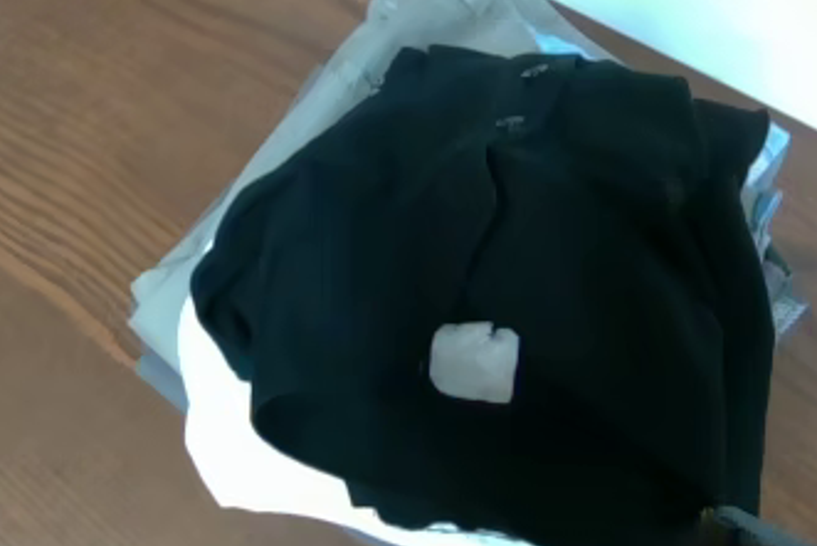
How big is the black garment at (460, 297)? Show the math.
Physical size ≈ 22.0 cm
Edge pixels: (199, 271), (771, 328)
Size in pixels = √((771 − 199)² + (328 − 271)²) = 575 px
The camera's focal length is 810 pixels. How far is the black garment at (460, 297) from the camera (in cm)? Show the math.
Depth = focal length × physical size / size in pixels = 810 × 22.0 / 575 = 31.0 cm
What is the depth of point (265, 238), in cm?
31.3
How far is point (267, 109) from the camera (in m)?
0.502
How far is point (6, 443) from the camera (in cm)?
42.0
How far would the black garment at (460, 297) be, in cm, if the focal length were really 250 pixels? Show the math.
Depth = focal length × physical size / size in pixels = 250 × 22.0 / 575 = 9.6 cm
